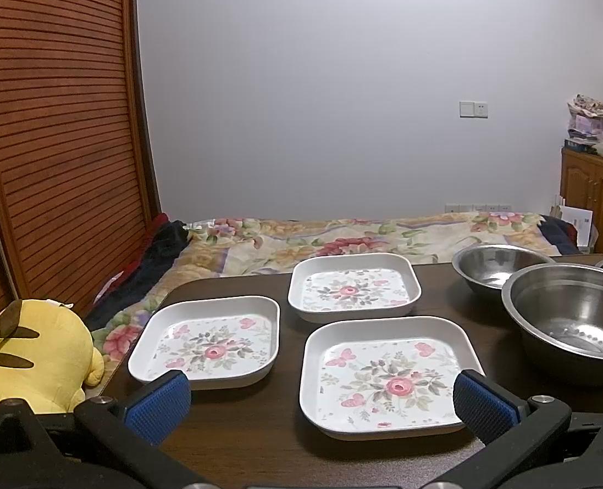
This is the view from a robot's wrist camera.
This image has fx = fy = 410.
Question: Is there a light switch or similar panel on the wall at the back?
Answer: Yes, there is a pale switch-like panel on the back wall.

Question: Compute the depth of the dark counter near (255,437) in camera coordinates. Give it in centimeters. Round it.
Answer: Maybe 28 cm.

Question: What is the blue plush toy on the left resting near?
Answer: The plush toy is yellow, not blue, and it is beside the table.

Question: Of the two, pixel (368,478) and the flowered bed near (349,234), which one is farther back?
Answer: Looks like the flowered bed near (349,234).

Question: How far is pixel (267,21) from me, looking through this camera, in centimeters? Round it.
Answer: Close to 200 cm.

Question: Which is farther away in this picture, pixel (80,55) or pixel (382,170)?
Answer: Pixel (382,170) is farther.

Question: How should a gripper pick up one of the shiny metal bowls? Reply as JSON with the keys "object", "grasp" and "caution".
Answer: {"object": "metal bowl", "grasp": "pinch the rim with one finger inside and one outside, then lift straight up", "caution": "the smooth metal may slip, so grip firmly and keep it level"}

